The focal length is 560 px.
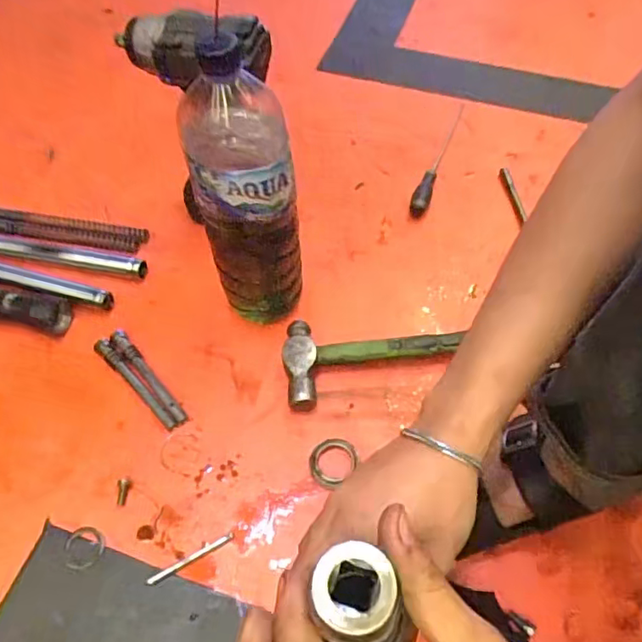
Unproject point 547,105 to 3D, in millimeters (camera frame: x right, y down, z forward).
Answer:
(407, -386, 1003)

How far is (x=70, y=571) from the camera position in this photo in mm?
519

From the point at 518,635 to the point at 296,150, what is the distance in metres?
0.627

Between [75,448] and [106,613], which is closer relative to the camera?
[106,613]

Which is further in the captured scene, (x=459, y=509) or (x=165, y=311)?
(x=165, y=311)

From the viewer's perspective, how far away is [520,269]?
0.350 m

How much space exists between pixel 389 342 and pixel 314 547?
32.0cm

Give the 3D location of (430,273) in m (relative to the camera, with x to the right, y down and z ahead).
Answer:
(0.135, -0.058, 0.685)

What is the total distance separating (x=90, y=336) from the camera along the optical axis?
2.133 ft

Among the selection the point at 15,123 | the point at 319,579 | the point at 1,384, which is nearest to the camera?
the point at 319,579

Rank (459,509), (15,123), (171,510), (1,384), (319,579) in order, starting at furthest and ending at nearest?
1. (15,123)
2. (1,384)
3. (171,510)
4. (459,509)
5. (319,579)

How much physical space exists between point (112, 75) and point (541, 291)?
2.549 feet

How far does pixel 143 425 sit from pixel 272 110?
0.340 metres

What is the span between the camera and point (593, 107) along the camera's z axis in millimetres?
990

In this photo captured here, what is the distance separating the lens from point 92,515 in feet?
1.776

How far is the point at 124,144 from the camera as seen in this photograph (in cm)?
86.0

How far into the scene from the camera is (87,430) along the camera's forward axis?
1.940 feet

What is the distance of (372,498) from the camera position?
0.319m

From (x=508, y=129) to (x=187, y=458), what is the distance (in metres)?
0.645

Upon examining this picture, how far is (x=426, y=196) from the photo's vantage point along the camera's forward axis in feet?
2.335

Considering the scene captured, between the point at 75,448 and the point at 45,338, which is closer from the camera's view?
the point at 75,448

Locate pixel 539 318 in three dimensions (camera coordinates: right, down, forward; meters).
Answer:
(0.130, -0.002, 0.332)

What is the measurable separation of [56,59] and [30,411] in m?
0.599
